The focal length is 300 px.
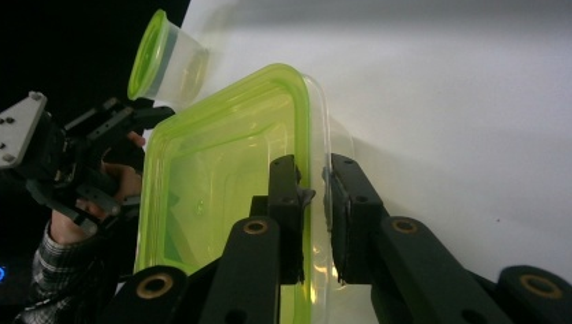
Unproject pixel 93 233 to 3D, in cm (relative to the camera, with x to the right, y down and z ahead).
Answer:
(-15.9, 5.9, 24.4)

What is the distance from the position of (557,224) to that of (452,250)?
0.104 ft

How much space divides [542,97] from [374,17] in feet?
0.311

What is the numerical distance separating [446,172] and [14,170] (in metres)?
0.290

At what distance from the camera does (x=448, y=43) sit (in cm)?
12.7

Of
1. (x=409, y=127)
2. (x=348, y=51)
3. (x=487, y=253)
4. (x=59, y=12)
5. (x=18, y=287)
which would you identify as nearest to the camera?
(x=487, y=253)

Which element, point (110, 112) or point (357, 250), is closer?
point (357, 250)

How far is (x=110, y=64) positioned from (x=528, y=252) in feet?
4.022

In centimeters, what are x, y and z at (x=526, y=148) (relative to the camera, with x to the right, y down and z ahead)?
(8.0, -0.5, 9.9)

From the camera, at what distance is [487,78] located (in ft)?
0.368

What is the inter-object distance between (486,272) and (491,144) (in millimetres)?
45

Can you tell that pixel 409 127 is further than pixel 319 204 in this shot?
Yes

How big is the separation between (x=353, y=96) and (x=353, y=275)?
0.355 ft

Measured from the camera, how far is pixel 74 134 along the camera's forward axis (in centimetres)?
27.4

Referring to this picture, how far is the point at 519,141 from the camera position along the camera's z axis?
0.330ft

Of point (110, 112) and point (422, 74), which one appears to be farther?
point (110, 112)

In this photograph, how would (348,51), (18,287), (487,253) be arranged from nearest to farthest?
(487,253) < (348,51) < (18,287)

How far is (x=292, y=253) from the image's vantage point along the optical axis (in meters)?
0.079

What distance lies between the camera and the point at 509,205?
99 mm

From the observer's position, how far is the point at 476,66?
4.57 inches

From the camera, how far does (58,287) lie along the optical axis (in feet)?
1.115

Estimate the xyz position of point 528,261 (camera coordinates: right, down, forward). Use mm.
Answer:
(76, 31, 92)

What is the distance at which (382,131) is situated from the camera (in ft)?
0.470
